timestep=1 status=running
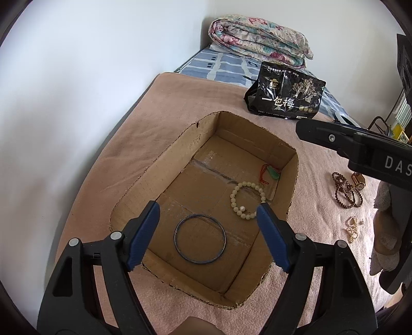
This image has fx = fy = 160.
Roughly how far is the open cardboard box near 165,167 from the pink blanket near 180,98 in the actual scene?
about 26.3 cm
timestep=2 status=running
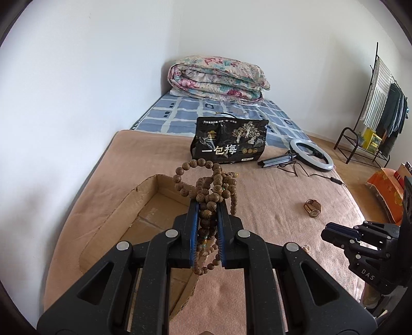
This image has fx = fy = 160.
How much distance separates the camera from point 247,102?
about 111.3 cm
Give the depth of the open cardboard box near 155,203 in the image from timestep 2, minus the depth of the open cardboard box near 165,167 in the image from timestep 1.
12.0 cm
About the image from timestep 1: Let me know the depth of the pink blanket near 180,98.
about 40.4 cm
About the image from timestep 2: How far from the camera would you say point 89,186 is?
about 33.2 cm
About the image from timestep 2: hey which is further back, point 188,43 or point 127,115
point 188,43
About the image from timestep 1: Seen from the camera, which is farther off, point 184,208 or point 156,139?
point 156,139
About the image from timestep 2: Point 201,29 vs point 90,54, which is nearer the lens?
point 90,54
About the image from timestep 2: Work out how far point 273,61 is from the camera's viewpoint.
about 127.2 cm
